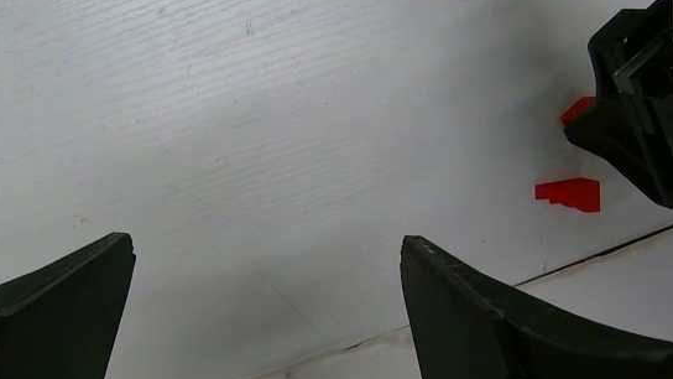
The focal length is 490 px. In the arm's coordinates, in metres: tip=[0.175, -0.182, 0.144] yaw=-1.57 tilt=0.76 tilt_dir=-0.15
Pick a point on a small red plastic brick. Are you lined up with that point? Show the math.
Small red plastic brick: pixel (580, 192)
Spot straight below the gripper: (242, 187)
Gap right in the image ≈ 0.202 m
Gap up in the image ≈ -0.004 m
Image right, in the arm's axes = (cos(yaw), sin(yaw)) = (cos(-1.57), sin(-1.57)) = (0.001, -1.000)
Image up, in the arm's axes = (-sin(yaw), cos(yaw)) = (1.000, 0.001)
Move = gap right × image right + gap up × image up = 0.202 × (0.001, -1.000) + (-0.004) × (1.000, 0.001) = (-0.004, -0.202) m
New position = tip + move = (0.175, -0.182) + (-0.004, -0.202) = (0.171, -0.384) m
Distance to move = √((-0.004)² + (-0.202)²) = 0.202 m
Lined up (within 0.02 m)? 0.202 ≥ 0.02, so no
